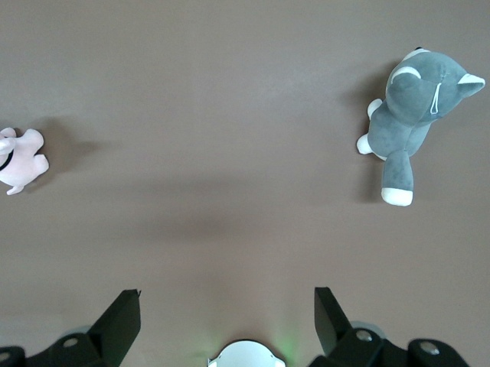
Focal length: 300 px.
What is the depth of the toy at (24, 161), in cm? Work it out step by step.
True size ≈ 10.8 cm
Edges: (24, 133), (24, 186)
Apparent size = 186 - 133 = 53 px
Distance = focal length * true size / apparent size = 300 * 10.8 / 53 = 61.1 cm
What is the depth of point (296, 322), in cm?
70.3
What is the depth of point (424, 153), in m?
0.617
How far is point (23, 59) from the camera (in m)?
0.602
